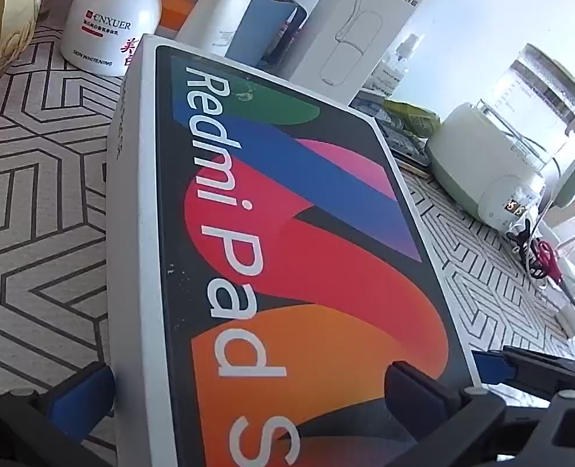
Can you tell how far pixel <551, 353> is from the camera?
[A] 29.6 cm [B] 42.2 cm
[B] 42.2 cm
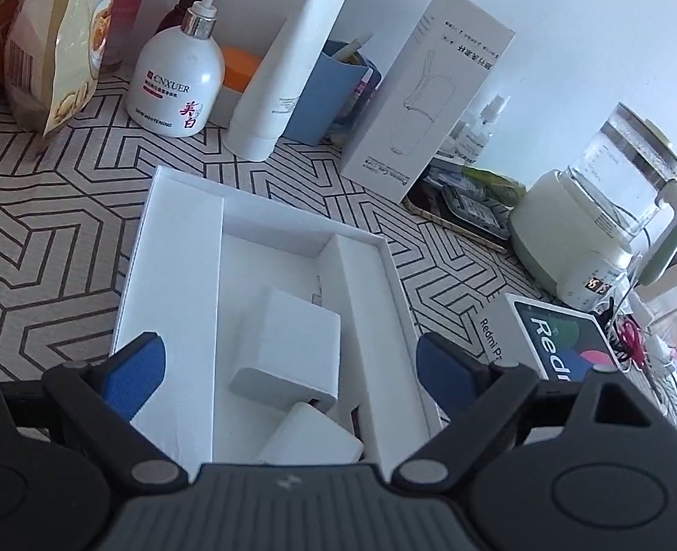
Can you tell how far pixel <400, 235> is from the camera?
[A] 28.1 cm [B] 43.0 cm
[B] 43.0 cm
